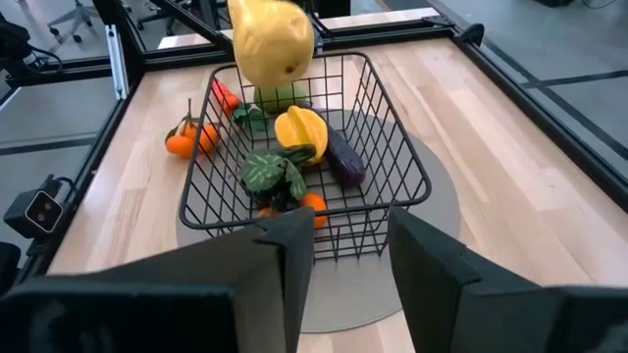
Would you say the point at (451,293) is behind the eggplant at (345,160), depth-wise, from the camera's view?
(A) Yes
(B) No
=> B
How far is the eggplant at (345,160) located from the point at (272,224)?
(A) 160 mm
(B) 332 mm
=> B
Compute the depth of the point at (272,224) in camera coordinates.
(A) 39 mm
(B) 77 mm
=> B
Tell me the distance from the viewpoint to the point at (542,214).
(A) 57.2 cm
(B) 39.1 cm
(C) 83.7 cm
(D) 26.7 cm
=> B
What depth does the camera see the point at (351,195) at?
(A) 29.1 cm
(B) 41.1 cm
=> B
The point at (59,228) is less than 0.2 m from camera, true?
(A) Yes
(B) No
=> B
